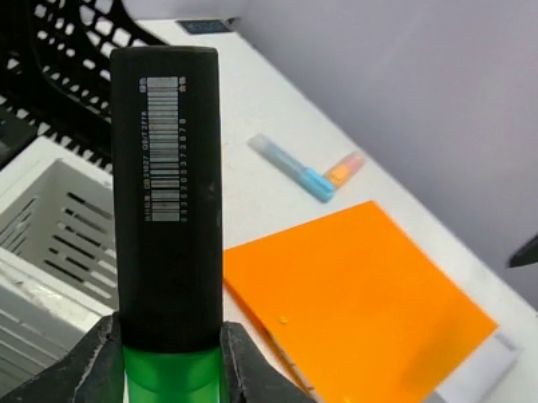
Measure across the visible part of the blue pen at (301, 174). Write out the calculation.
Physical size ~ 12.0 cm
Opposite edges: (251, 138), (332, 196)
Size in pixels = sqrt((332 - 251)**2 + (196 - 138)**2) = 100 px
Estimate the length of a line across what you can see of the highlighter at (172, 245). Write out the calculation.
Physical size ~ 2.6 cm
Opposite edges: (116, 247), (221, 244)
Size in pixels = sqrt((221 - 116)**2 + (247 - 244)**2) = 105 px
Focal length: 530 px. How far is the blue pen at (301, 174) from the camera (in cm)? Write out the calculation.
Distance = focal length * physical size / size in pixels = 530 * 12.0 / 100 = 63.6 cm
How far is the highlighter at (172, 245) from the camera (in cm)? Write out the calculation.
Distance = focal length * physical size / size in pixels = 530 * 2.6 / 105 = 13.1 cm
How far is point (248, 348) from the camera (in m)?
0.118
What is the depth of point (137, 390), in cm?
9.4
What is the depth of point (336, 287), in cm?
53.3
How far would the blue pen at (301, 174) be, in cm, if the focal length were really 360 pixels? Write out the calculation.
Distance = focal length * physical size / size in pixels = 360 * 12.0 / 100 = 43.2 cm
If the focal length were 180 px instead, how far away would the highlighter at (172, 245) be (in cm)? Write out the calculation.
Distance = focal length * physical size / size in pixels = 180 * 2.6 / 105 = 4.5 cm
